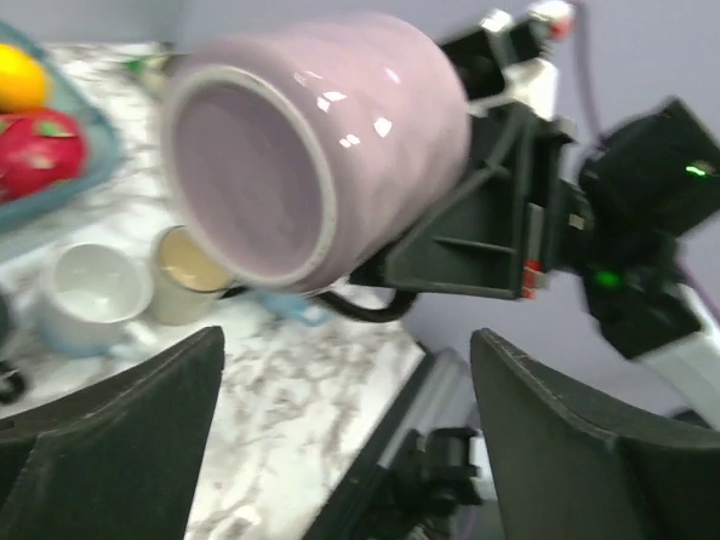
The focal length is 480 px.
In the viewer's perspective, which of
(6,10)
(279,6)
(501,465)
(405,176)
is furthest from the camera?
(279,6)

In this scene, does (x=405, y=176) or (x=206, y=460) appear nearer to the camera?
(x=405, y=176)

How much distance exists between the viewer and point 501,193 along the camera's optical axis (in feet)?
0.805

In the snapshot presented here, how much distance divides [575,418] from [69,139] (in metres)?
0.565

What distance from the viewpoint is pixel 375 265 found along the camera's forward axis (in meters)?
0.204

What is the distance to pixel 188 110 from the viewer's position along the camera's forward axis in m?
0.148

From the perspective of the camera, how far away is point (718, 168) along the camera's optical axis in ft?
0.867

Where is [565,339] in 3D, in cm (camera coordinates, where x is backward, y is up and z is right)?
(-76.2, -11.3, 33.4)

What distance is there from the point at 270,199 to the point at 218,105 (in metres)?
0.032

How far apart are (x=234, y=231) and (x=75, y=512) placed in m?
0.105

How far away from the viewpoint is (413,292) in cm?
22.6

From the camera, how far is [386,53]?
163 mm

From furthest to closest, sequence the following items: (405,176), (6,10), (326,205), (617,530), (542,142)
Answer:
1. (6,10)
2. (542,142)
3. (405,176)
4. (326,205)
5. (617,530)

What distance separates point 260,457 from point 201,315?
179 mm

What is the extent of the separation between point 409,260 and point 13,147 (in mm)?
455

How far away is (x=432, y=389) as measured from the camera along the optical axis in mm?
792

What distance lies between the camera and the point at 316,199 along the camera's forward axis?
0.470 ft

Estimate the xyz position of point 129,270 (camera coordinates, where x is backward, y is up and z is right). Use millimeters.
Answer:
(-477, -1, -231)

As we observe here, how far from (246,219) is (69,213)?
49.6 centimetres

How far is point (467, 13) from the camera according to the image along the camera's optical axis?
64.7 centimetres

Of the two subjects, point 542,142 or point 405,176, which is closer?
point 405,176

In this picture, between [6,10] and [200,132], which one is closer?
[200,132]

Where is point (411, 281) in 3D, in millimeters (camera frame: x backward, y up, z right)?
(-212, -5, 23)
